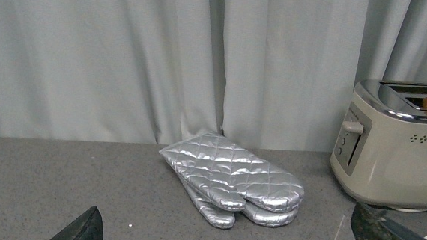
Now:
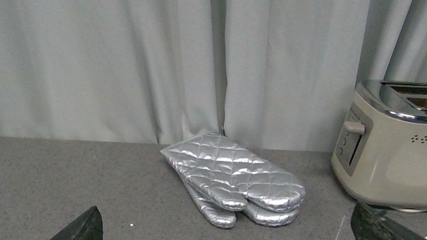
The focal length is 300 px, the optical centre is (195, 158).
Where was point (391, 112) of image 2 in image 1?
[390, 112]
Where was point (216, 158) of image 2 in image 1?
[215, 158]
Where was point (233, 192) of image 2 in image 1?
[232, 192]
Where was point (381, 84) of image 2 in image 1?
[380, 83]
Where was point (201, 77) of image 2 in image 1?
[200, 77]
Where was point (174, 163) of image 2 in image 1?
[173, 163]
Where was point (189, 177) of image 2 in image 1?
[187, 177]
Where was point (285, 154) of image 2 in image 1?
[284, 154]
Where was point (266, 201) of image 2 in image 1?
[265, 201]
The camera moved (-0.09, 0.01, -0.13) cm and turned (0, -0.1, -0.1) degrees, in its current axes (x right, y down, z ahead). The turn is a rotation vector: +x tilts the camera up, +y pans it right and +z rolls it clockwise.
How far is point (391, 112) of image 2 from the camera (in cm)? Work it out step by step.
In image 1: (390, 112)
Lens distortion: small
Without the rotation = (390, 112) rotated by (0, 0.1, 0.1) degrees = (391, 112)
Parallax in x = 391 - 391 = 0 px, too small to triangulate
Depth by eye ≈ 44.2 cm
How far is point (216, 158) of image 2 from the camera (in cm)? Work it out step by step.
In image 1: (215, 158)
Lens distortion: small
Without the rotation = (215, 158) rotated by (0, 0.1, 0.1) degrees = (216, 158)
Parallax in x = 216 - 216 = 0 px, too small to triangulate
Depth by eye ≈ 59.8 cm
